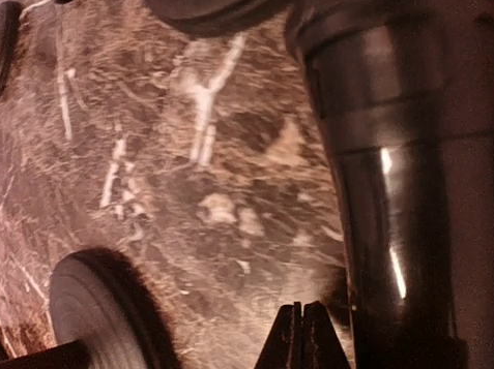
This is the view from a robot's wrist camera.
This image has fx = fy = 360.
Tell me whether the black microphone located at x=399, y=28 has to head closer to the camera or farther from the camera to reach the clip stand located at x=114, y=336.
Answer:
farther
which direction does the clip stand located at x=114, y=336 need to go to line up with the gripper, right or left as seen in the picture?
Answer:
right
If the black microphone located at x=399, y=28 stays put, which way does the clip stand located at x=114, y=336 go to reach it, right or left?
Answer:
right
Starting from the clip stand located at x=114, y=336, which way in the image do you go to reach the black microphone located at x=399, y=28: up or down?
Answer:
up
